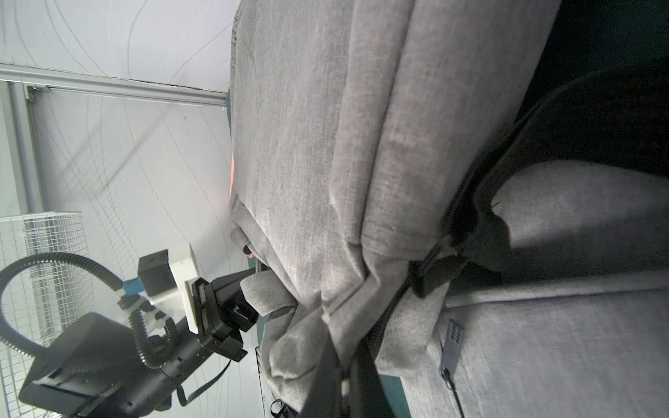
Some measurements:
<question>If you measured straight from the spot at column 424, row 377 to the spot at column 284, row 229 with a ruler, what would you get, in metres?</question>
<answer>0.126 m</answer>
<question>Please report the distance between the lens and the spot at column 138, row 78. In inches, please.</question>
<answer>22.9 in</answer>
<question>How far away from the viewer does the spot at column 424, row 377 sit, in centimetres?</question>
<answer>15.2 cm</answer>
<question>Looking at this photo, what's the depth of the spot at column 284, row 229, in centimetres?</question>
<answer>14.3 cm</answer>
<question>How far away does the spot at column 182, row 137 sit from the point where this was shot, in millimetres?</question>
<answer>659 mm</answer>
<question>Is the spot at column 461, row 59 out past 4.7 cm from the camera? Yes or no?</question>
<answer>yes</answer>
